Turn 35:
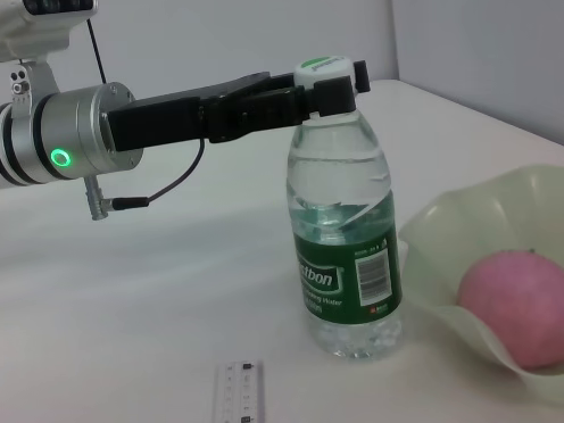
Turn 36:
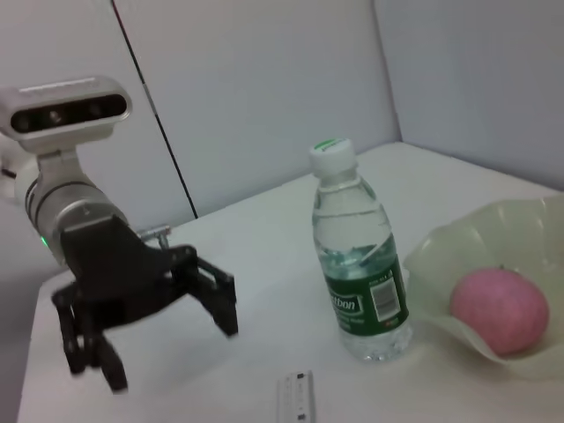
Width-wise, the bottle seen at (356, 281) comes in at 58 millimetres.
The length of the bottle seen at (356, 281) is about 179 millimetres.
